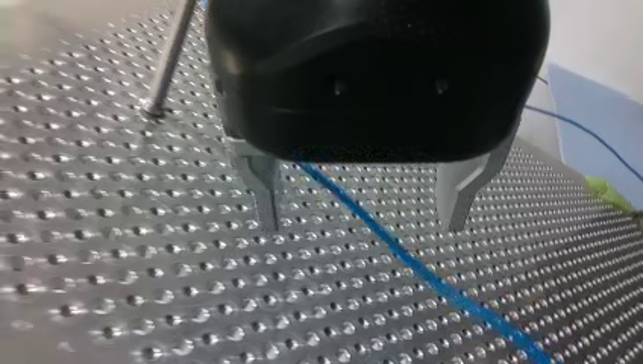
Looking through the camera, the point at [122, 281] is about 0.22 metres away.
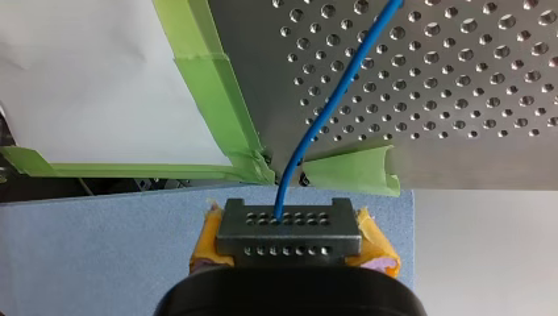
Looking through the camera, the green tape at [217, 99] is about 0.33 metres away.
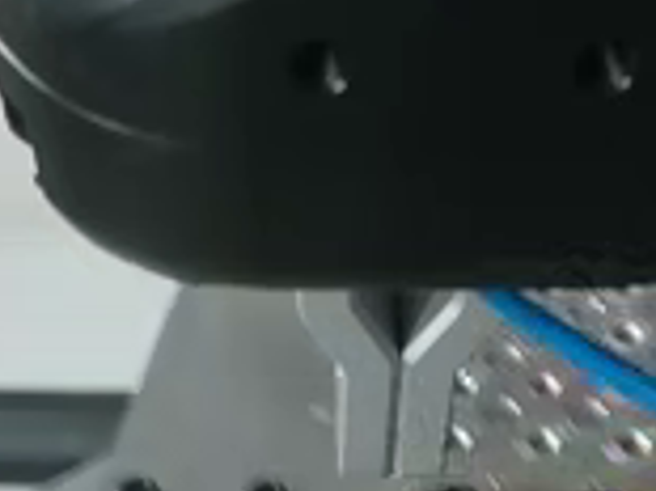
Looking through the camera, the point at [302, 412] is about 0.31 metres away.
